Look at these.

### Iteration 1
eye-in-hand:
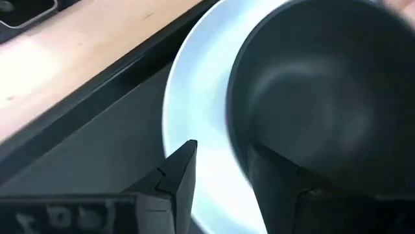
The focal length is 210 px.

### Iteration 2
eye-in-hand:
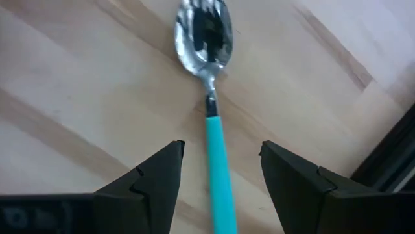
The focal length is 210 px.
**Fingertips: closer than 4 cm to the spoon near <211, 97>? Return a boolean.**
false

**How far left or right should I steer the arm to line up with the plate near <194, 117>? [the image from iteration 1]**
left 2.2 cm

